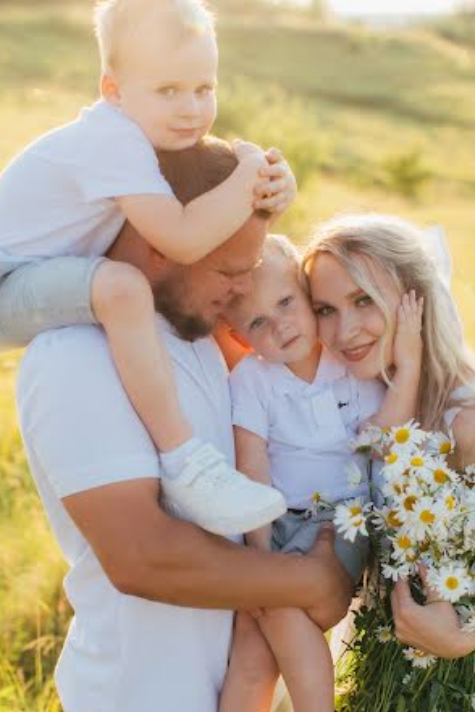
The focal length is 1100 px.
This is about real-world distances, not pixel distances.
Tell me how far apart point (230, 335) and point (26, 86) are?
30.2m

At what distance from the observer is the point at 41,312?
2161 mm

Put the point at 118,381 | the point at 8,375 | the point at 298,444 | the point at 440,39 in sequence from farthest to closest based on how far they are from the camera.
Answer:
the point at 440,39 → the point at 8,375 → the point at 298,444 → the point at 118,381

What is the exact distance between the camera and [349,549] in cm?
237

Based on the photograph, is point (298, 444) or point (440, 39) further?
point (440, 39)

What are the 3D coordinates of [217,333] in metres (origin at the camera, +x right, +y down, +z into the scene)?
(-0.05, -0.05, 2.67)

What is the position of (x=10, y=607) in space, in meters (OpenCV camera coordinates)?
(-0.97, 1.08, 4.70)

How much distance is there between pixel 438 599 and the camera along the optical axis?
2.17 m

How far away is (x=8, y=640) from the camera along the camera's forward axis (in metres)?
4.59

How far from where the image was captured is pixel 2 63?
34.5 m

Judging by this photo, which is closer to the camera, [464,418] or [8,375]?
[464,418]

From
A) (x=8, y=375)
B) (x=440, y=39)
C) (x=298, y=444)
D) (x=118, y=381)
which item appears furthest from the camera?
(x=440, y=39)

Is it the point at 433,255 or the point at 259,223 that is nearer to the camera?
the point at 259,223

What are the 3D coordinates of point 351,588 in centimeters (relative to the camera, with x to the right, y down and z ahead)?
(24, 50, 234)

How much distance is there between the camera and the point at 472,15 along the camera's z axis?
214 ft

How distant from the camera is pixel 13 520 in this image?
209 inches

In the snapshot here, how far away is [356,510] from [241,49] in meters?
44.6

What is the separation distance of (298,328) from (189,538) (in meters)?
0.67

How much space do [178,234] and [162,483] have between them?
494mm

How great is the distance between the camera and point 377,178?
86.2 feet

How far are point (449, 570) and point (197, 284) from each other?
2.53 feet

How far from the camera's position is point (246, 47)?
1786 inches

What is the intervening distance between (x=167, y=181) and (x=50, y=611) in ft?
9.02
